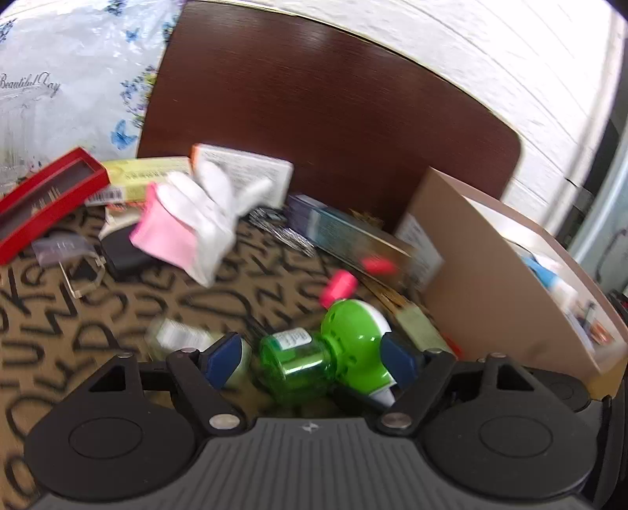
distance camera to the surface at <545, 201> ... 42 cm
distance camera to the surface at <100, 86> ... 22 cm
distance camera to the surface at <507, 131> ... 29 cm
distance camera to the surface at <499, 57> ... 27 cm
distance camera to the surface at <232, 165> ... 29 cm
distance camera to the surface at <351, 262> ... 28 cm
